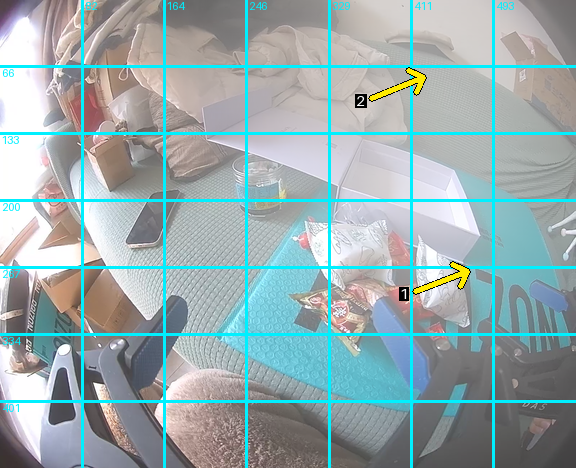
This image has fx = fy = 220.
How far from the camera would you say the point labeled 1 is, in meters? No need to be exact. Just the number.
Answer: 0.24
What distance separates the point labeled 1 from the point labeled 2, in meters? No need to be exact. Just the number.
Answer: 0.55
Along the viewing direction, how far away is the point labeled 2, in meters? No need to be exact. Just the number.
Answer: 0.42
